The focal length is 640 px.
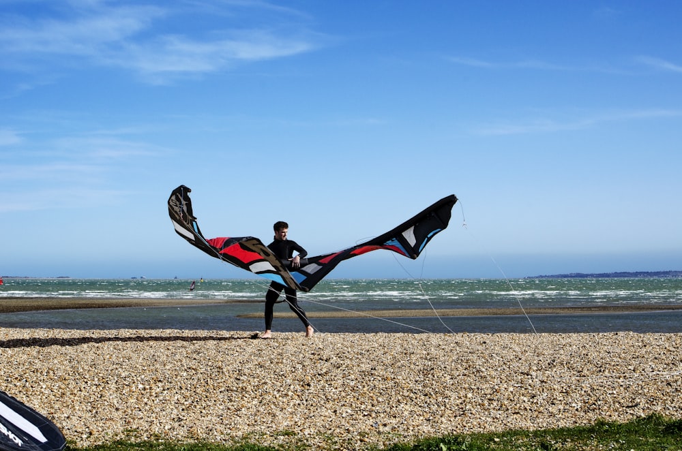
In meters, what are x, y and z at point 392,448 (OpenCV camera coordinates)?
(0.52, 2.27, 6.52)

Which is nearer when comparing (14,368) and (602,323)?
(14,368)

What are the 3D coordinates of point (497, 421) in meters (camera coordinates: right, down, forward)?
(1.92, 2.40, 7.87)

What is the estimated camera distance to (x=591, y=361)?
11.3m

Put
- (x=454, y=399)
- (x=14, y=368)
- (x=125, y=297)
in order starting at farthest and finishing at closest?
(x=125, y=297), (x=14, y=368), (x=454, y=399)

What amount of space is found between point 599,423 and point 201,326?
54.8 ft

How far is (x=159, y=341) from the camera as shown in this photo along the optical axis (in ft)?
44.5

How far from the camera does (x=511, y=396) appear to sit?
904 centimetres

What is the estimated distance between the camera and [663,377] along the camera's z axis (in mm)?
10227

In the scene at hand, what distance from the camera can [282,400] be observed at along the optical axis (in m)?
8.81

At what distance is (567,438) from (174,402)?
4.99 meters

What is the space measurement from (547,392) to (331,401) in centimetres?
315

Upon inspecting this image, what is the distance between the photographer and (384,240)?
12.3 m

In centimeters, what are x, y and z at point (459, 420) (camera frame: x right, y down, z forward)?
(146, 241, 795)

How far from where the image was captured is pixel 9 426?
535cm

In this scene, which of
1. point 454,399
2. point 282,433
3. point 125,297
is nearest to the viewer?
point 282,433

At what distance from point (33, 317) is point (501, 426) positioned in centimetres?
2484

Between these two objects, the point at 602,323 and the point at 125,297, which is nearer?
the point at 602,323

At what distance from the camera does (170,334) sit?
15.2 metres

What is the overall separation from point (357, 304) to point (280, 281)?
28078 millimetres

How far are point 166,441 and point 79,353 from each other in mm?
5816

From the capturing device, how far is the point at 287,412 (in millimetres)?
8234

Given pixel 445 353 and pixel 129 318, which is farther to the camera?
pixel 129 318
